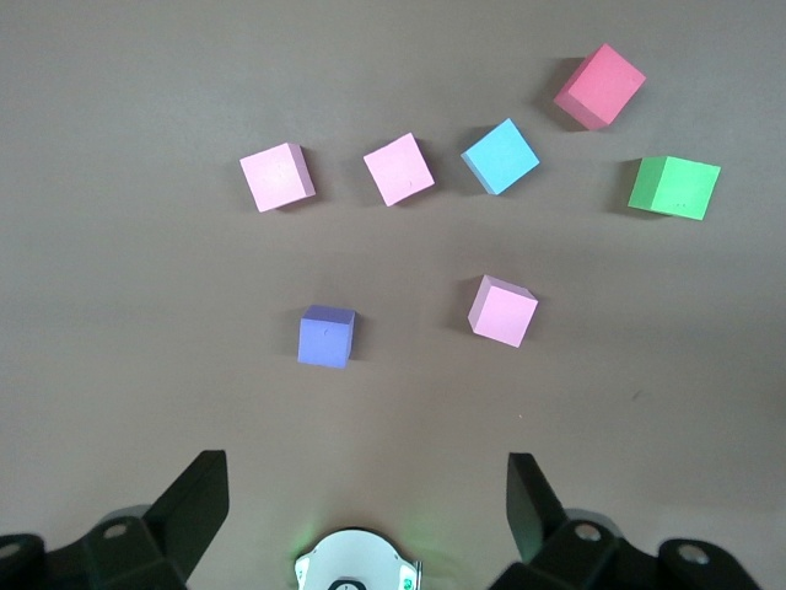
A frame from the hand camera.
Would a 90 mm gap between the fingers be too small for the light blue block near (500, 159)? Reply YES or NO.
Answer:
NO.
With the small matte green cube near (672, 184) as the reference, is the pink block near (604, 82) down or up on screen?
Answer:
up
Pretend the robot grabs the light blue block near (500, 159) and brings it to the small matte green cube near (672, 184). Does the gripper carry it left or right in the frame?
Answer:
right
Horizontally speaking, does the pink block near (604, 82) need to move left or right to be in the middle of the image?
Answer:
left
